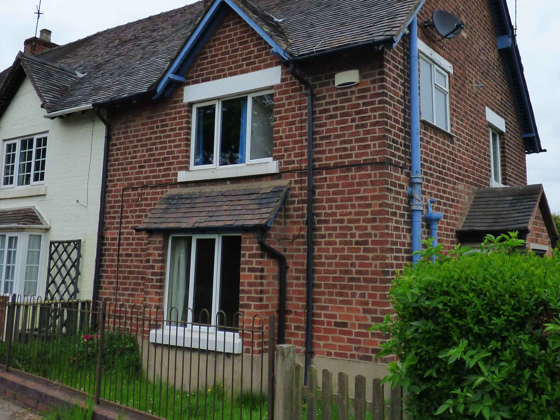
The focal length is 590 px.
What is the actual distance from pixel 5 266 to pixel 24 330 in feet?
14.9

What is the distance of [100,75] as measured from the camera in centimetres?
1438

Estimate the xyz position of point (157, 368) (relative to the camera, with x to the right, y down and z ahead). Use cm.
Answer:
(-214, 277, 1071)

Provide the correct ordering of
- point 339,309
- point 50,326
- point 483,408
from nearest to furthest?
point 483,408 → point 339,309 → point 50,326

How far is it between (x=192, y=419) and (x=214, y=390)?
1.27 meters

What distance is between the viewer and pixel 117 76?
13590 mm

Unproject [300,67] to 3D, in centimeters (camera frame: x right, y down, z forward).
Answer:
(34, -236, 953)

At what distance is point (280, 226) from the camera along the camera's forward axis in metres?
9.39

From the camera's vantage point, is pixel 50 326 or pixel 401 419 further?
pixel 50 326

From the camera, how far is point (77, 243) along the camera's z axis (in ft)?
42.4

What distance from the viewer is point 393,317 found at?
17.1ft

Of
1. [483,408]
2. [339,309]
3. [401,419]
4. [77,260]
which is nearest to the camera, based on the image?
[483,408]

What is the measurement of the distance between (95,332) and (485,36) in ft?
33.5

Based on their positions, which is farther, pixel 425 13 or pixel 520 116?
pixel 520 116

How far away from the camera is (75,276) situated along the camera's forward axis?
12924 mm

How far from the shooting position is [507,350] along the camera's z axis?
3745 mm

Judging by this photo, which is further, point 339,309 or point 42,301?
point 42,301

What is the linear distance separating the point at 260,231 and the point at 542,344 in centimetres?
570

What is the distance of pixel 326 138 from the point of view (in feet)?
30.1

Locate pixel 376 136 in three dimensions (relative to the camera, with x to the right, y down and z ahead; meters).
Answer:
(1.45, -1.10, 8.68)

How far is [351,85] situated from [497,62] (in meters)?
6.28

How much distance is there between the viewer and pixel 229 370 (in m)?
9.49

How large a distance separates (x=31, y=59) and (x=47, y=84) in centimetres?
97
